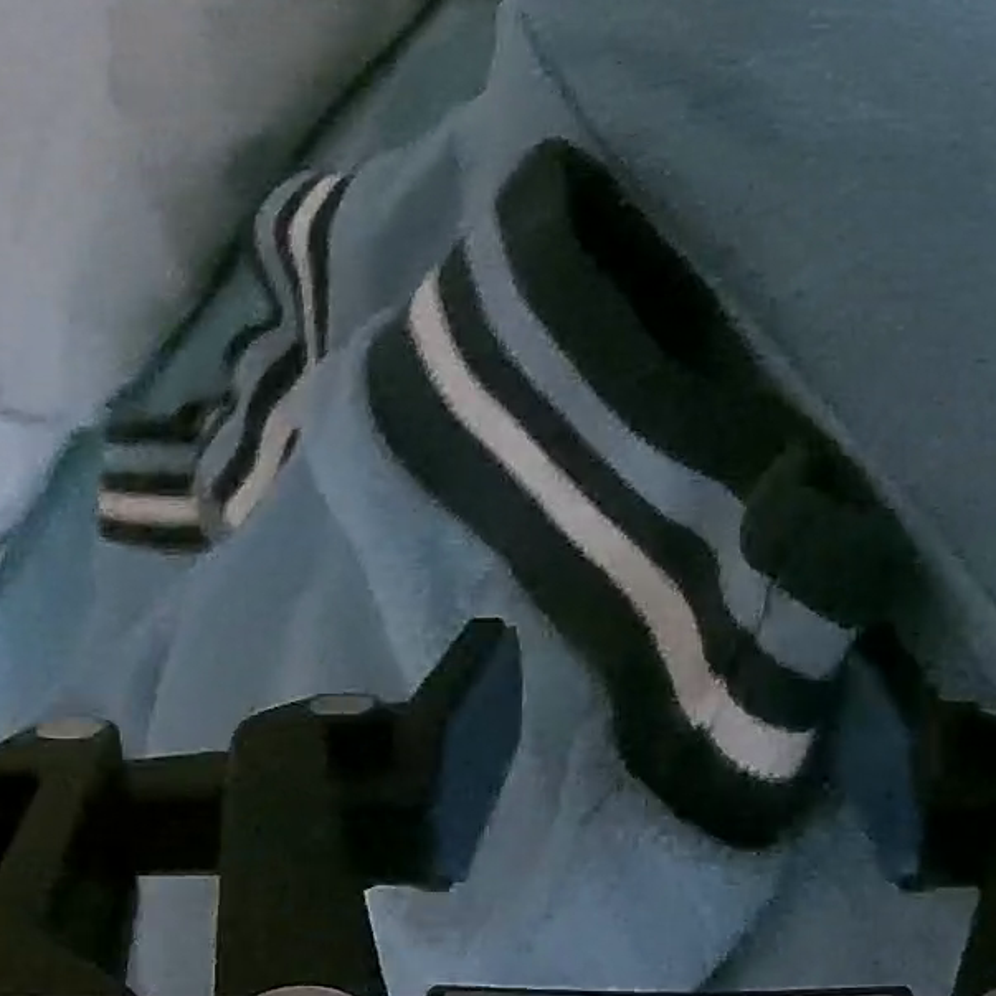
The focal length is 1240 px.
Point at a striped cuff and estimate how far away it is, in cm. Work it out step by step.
Location: (564, 384)
Edge pixels: (531, 596), (777, 398)
Apparent size = sqrt((777 - 531)^2 + (596 - 398)^2) = 316 px
Physical size: about 3.8 cm
Distance from the camera = focal length * physical size / apparent size = 1240 * 3.8 / 316 = 14.9 cm
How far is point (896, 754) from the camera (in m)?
0.102
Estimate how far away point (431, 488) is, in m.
0.158
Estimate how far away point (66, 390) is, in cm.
39.3
